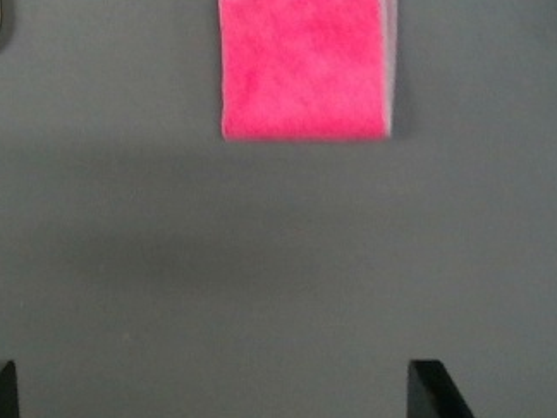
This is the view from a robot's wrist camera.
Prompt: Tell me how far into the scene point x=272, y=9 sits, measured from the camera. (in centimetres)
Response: 45.2 cm

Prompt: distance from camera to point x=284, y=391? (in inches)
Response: 22.0 in

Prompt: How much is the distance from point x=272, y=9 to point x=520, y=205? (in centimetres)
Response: 22.7 cm

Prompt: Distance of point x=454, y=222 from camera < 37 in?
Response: Yes

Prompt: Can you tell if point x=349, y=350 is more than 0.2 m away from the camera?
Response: Yes

